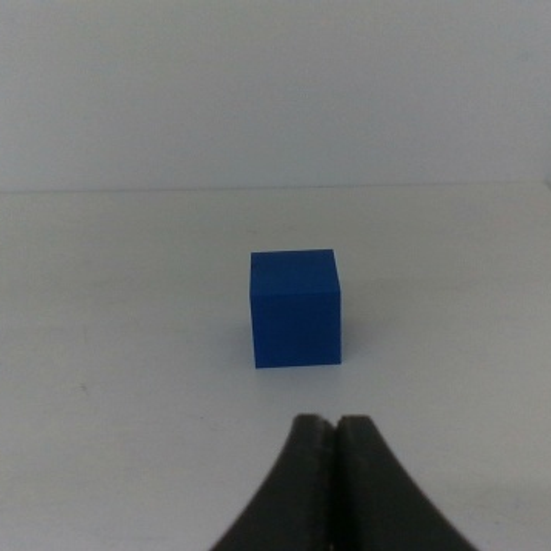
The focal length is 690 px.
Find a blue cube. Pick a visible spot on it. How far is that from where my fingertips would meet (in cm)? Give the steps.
Where the fingertips would meet: at (329, 468), depth: about 11.9 cm
Blue cube: at (294, 291), depth: about 37.9 cm
Forward = object depth - fingertip depth = 37.9 - 11.9 = 26.0 cm
Right of the fingertips: about -0.3 cm
Down from the fingertips: about -2.6 cm
Total distance = sqrt(forward^2 + right^2 + down^2) = sqrt(26.0^2 + (-0.3)^2 + (-2.6)^2) = 26.1 cm
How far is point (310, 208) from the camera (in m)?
0.609
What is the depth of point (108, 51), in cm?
60.4
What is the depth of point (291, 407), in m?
0.375
